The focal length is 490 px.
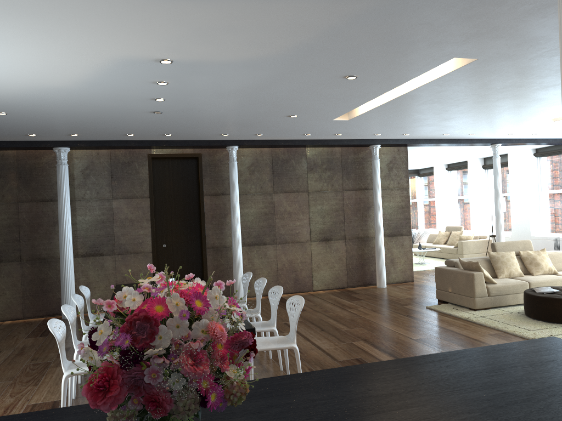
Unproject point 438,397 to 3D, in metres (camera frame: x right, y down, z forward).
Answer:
(0.57, 0.68, 1.76)

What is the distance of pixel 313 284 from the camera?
9773 millimetres

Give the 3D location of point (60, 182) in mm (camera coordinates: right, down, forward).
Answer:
(-3731, -477, 8219)

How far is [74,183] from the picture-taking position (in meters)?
8.56

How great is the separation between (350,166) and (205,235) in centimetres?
329

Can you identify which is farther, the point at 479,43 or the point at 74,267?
the point at 74,267

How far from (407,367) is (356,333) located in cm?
440

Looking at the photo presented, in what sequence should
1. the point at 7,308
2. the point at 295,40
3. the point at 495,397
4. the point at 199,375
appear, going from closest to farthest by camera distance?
the point at 199,375 < the point at 495,397 < the point at 295,40 < the point at 7,308

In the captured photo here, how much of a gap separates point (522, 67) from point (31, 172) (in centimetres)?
762

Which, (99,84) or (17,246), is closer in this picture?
(99,84)

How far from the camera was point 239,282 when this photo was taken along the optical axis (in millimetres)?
9034

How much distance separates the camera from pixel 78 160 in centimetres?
859

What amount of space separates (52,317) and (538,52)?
8.11 metres

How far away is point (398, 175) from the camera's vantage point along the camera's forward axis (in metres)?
10.3

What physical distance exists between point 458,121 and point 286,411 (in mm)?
7415

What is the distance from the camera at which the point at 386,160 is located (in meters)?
10.3

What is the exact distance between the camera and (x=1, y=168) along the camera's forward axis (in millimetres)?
8248

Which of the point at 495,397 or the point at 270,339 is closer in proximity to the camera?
the point at 495,397

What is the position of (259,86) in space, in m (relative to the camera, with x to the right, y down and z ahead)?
(-0.23, -1.34, 5.26)

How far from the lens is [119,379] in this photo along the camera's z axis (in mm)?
1351

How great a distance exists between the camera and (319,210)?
983cm

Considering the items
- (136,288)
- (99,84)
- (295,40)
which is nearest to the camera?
(295,40)

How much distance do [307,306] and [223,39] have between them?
5.50 metres
